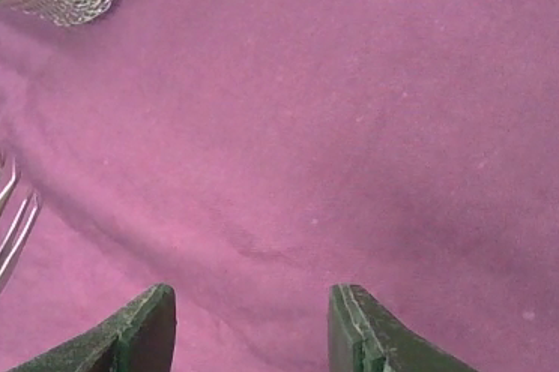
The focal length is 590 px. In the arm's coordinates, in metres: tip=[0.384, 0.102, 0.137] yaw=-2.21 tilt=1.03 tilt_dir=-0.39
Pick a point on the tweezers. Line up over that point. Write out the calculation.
Tweezers: pixel (2, 267)
Where the gripper would land: (360, 291)
Offset right in the image ~ -0.206 m
Offset up in the image ~ 0.014 m
Image right, in the arm's axes = (cos(yaw), sin(yaw)) = (cos(-2.21), sin(-2.21)) = (-0.597, -0.803)
Image up, in the arm's axes = (-sin(yaw), cos(yaw)) = (0.803, -0.597)
Move = offset right * image right + offset up * image up = -0.206 * (-0.597, -0.803) + 0.014 * (0.803, -0.597) = (0.134, 0.157) m
New position = tip + move = (0.384, 0.102) + (0.134, 0.157) = (0.518, 0.259) m
Distance to move = sqrt(0.134**2 + 0.157**2) = 0.206 m
Lined up to begin with (within 0.02 m)? 0.206 >= 0.02, so no
